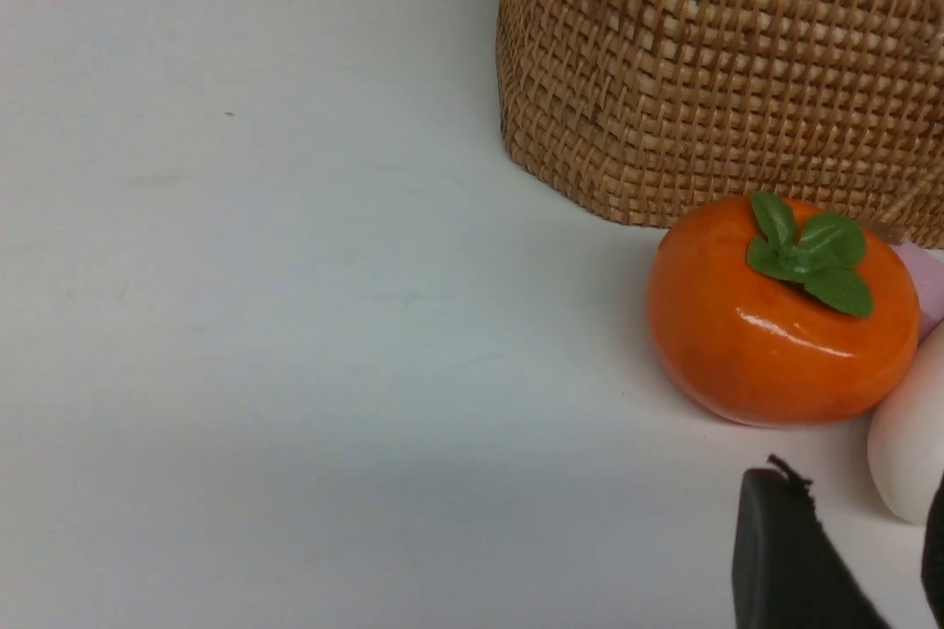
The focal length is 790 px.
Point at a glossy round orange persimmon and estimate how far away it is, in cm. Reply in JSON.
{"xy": [780, 361], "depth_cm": 21.9}
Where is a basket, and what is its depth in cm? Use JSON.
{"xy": [897, 110], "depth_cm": 30.2}
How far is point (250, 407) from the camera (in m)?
0.23
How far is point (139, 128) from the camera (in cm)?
30.5
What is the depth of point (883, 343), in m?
0.23
